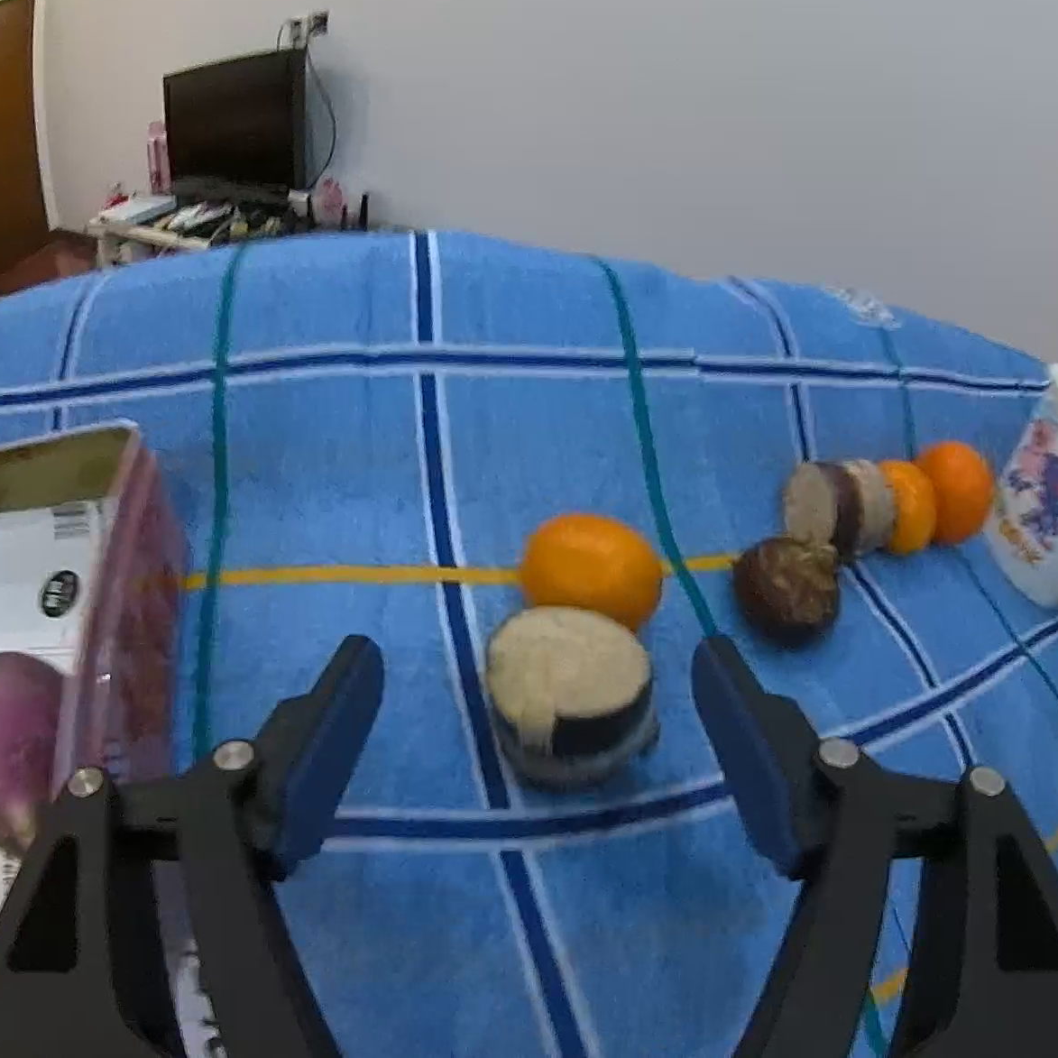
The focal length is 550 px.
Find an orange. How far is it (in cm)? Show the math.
Location: (593, 563)
Opposite edges: (525, 550), (661, 584)
Size in pixels = √((661 - 525)² + (584 - 550)²) = 140 px
True size ≈ 4.1 cm
Depth = focal length · true size / size in pixels = 550 · 4.1 / 140 = 16.1 cm
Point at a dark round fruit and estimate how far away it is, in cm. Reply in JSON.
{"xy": [788, 595], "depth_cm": 15.8}
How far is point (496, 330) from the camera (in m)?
0.20
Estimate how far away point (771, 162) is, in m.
0.86
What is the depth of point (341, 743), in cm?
8.5
